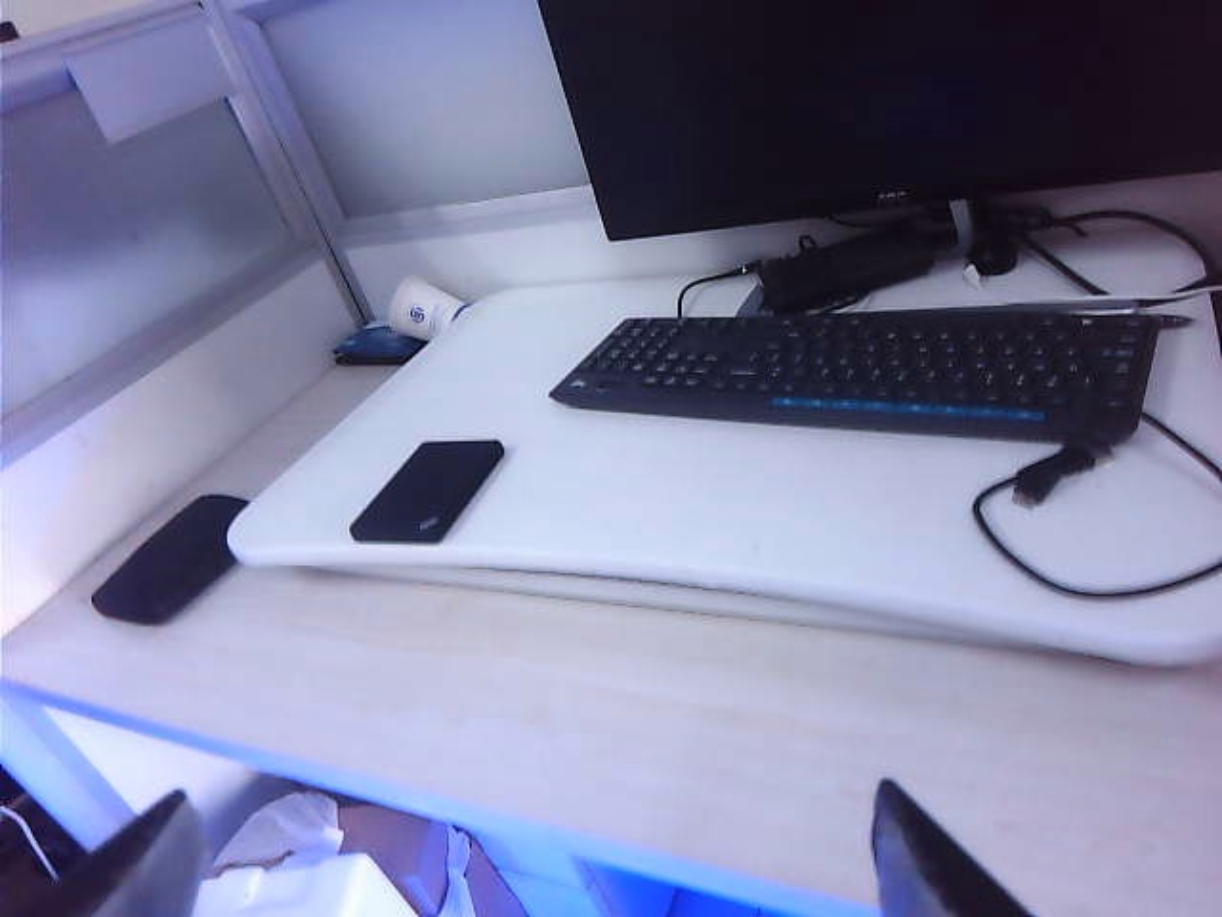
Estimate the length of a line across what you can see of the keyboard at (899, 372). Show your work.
Physical size ≈ 43.2 cm
Edges: (580, 363), (1147, 380)
Size in the image = sqrt((1147 - 580)^2 + (380 - 363)^2) = 567 px
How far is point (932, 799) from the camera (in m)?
0.436
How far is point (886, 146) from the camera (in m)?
0.678
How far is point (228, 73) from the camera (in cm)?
99.6
